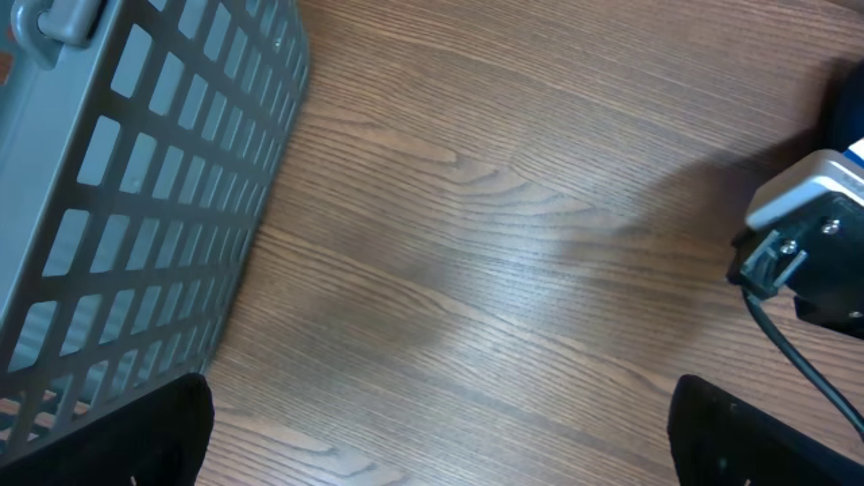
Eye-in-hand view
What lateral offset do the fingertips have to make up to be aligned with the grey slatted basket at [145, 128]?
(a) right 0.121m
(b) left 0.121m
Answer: b
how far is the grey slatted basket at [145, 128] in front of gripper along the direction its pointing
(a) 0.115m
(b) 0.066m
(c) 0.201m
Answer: a
